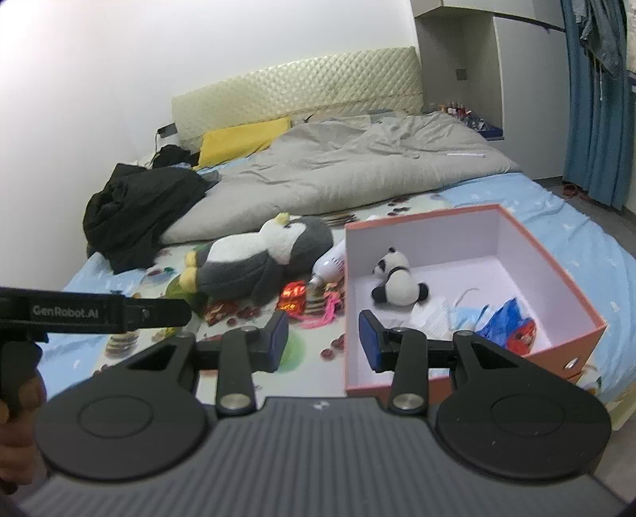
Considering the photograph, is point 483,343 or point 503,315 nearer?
point 483,343

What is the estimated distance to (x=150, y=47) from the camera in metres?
1.597

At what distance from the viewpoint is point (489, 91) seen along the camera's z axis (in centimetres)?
159.6

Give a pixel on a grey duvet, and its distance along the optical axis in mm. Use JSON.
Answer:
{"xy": [358, 171], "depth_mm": 831}

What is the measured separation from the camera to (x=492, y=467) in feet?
0.108

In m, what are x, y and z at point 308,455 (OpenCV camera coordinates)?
(-0.003, 0.036, 0.042)

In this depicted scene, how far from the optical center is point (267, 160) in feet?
3.970

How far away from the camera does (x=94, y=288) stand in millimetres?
731

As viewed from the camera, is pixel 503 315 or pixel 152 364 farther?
pixel 503 315

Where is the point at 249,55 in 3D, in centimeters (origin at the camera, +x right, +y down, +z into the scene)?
(-52.4, -135.5, 174.6)

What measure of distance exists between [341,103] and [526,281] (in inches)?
71.27

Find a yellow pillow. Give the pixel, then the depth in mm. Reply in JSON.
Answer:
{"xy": [243, 139], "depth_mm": 1781}

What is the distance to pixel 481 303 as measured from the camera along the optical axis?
446mm

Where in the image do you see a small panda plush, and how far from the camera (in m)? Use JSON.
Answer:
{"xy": [398, 278], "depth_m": 0.481}

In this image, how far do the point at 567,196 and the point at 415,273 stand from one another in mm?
2064

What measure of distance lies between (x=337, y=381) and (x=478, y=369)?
0.362 meters

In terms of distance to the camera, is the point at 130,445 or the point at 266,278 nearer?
the point at 130,445

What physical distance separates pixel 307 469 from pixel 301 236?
539 millimetres

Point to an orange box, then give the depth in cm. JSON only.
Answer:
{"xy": [557, 275], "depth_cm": 31.4}

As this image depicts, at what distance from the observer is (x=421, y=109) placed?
1893 mm

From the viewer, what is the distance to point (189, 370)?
7.4 cm

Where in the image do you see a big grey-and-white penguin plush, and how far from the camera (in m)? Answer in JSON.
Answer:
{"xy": [258, 259], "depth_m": 0.561}
